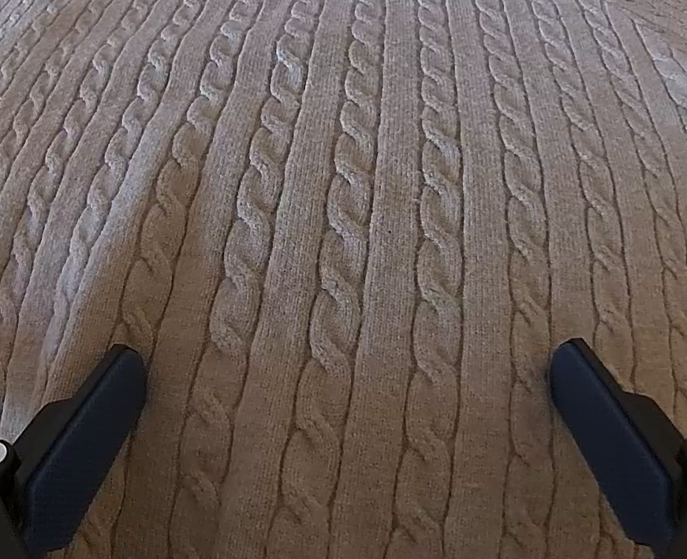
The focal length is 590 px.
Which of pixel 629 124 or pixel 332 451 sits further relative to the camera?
pixel 629 124

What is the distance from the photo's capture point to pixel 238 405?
12.5 centimetres

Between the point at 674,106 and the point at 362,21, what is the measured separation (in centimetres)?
12.2

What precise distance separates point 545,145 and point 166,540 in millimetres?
149

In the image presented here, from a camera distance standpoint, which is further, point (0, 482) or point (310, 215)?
point (310, 215)

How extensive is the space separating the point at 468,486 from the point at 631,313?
0.062m

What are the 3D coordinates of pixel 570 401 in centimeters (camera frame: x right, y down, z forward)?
(4.8, 2.6, 11.4)

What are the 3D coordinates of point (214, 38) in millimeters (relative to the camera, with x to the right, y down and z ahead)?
(-49, -90, 203)

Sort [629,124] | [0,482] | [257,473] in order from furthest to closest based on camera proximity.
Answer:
[629,124] → [257,473] → [0,482]

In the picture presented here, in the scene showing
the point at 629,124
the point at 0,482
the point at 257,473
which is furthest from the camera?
the point at 629,124

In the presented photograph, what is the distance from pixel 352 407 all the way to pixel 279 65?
0.405ft

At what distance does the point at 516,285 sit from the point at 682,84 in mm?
128

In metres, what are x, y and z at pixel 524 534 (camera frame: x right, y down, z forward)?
(0.038, 0.054, 0.111)

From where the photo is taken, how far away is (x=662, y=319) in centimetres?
13.5

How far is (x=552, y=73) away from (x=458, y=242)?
8.9cm

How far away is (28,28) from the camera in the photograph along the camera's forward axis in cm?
21.9

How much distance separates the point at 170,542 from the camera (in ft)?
0.362

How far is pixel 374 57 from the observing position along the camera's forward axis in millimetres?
193

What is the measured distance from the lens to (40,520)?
7.6 cm

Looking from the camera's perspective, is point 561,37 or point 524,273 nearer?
point 524,273

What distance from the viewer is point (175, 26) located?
0.210 metres

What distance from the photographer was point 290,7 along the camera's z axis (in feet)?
0.708

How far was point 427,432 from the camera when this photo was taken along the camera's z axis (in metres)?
0.122
